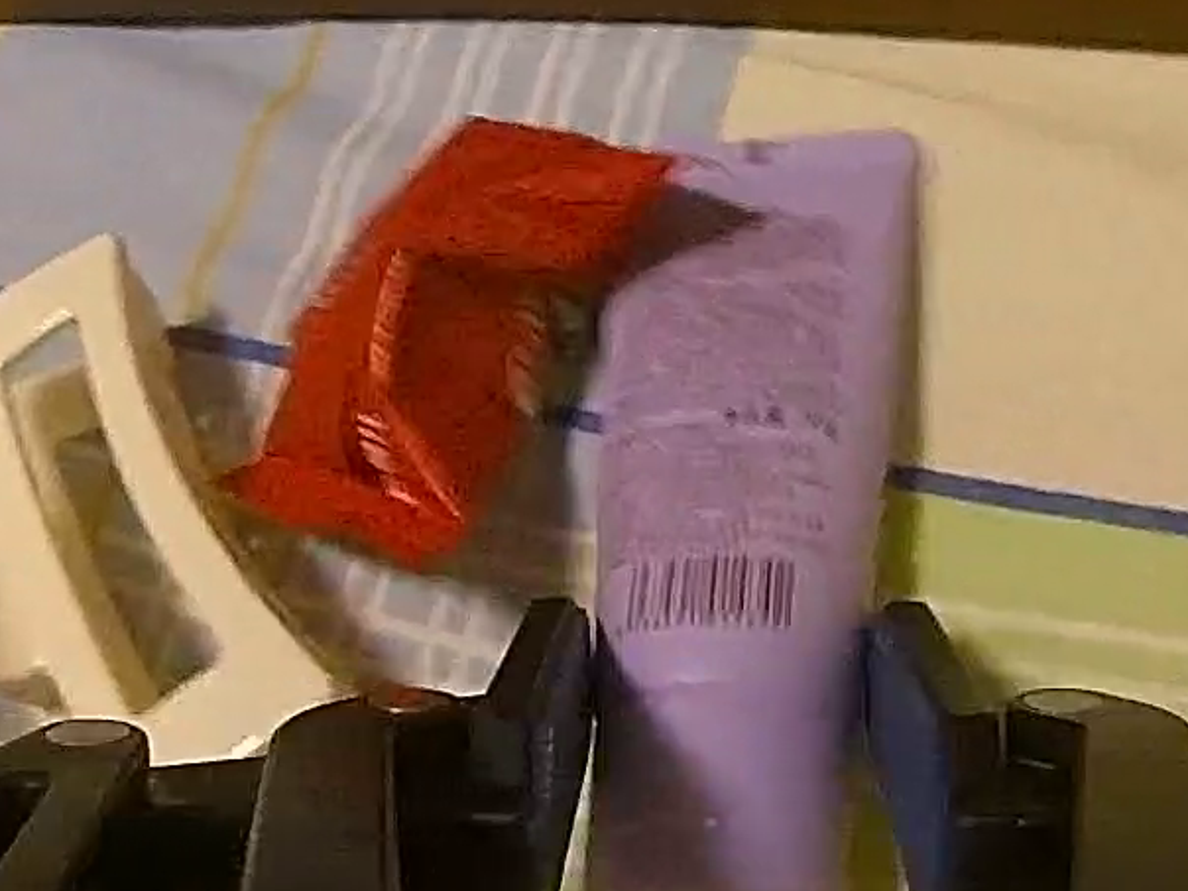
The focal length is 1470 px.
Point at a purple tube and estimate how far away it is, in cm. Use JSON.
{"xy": [752, 333], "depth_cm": 17.5}
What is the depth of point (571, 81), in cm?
22.5
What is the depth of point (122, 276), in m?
0.196
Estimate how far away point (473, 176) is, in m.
0.201
